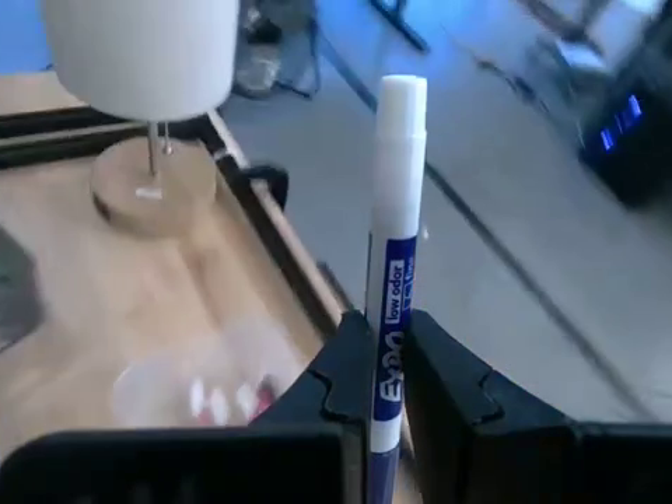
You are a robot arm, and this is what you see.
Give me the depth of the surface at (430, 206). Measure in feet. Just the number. 6.7
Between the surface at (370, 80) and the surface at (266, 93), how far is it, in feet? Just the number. 2.2
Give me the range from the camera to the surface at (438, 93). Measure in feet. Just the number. 8.7
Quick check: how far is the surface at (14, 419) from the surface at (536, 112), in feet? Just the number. 10.0
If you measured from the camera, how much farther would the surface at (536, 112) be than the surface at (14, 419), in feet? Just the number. 8.0
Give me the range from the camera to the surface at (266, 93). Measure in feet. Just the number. 7.1
